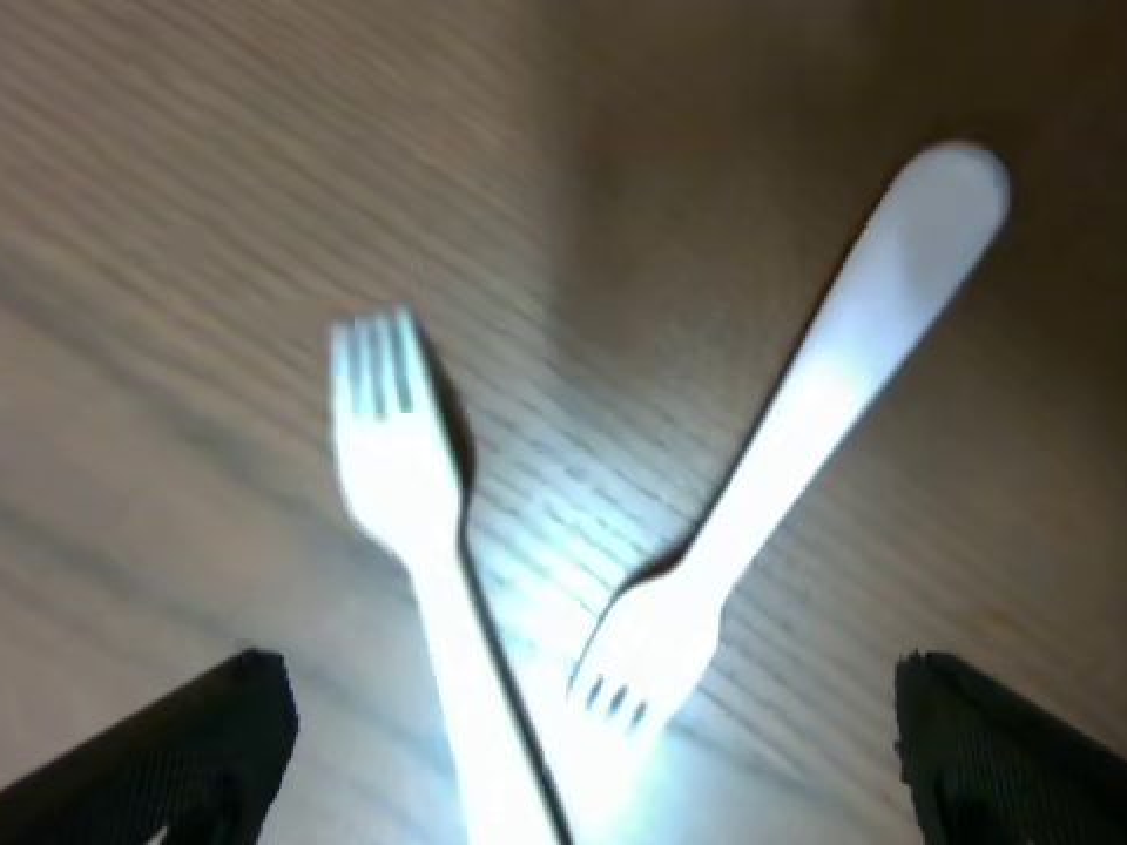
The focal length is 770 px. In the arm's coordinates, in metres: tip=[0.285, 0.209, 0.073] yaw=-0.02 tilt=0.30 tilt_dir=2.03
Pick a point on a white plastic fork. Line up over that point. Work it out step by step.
White plastic fork: at (942, 210)
Going straight down, the gripper lands at: (634, 503)
Error right in the image ≈ 0.062 m
Error up in the image ≈ 0.065 m
Image right, in the arm's axes = (cos(yaw), sin(yaw)) = (cos(-0.02), sin(-0.02)) = (1.000, -0.020)
Image up, in the arm's axes = (-sin(yaw), cos(yaw)) = (0.020, 1.000)
Move = error right × image right + error up × image up = 0.062 × (1.000, -0.020) + 0.065 × (0.020, 1.000) = (0.063, 0.064) m
Target = tip + move = (0.285, 0.209) + (0.063, 0.064) = (0.348, 0.273) m
Length of the move = √(0.063² + 0.064²) = 0.090 m
Lined up before moving (within 0.02 m)? 0.090 ≥ 0.02, so no
